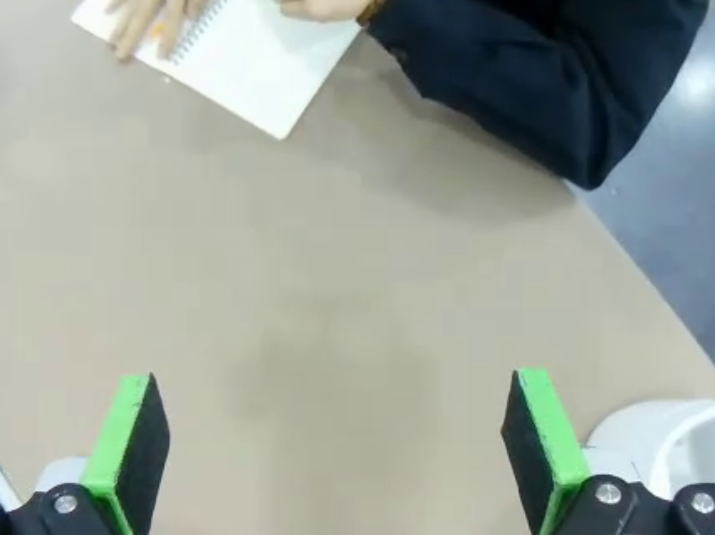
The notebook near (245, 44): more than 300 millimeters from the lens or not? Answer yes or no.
Yes.
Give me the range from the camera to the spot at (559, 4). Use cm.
Its depth is about 53.7 centimeters.
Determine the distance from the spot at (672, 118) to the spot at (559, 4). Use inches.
Looks like 50.0 inches.
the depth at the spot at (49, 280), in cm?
Approximately 53.0 centimeters.
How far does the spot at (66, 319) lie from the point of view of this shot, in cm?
Close to 52.5 centimeters.
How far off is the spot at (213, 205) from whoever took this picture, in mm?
About 548 millimeters from the camera.
